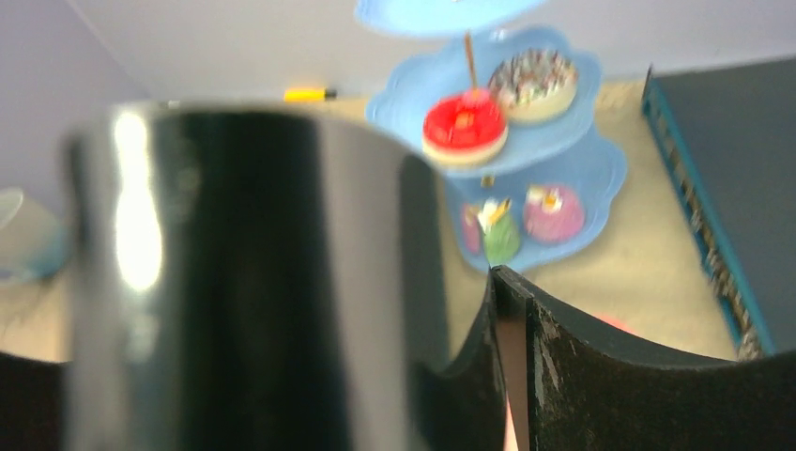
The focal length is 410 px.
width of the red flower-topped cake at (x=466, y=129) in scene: 6.5 centimeters
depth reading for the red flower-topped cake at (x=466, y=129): 31.5 centimeters
